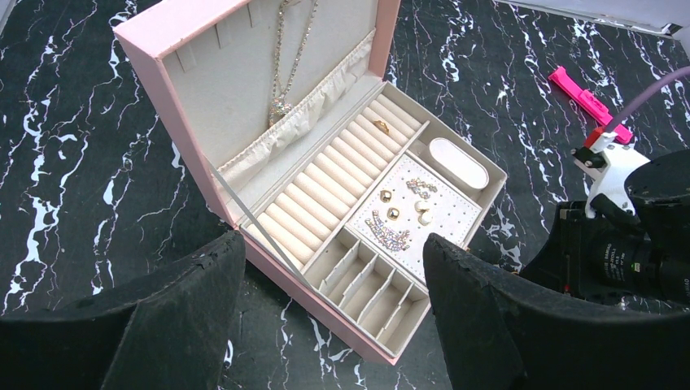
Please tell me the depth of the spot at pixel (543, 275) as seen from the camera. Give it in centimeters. The depth is 37.1 cm.
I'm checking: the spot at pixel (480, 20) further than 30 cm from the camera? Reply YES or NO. YES
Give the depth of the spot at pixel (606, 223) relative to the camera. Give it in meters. Close to 0.316 m.
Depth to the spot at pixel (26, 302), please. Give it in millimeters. I'd say 304 mm.
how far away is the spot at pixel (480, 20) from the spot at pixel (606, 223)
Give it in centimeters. I get 42.2 cm.
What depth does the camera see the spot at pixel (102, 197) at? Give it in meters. Its depth is about 0.350 m.
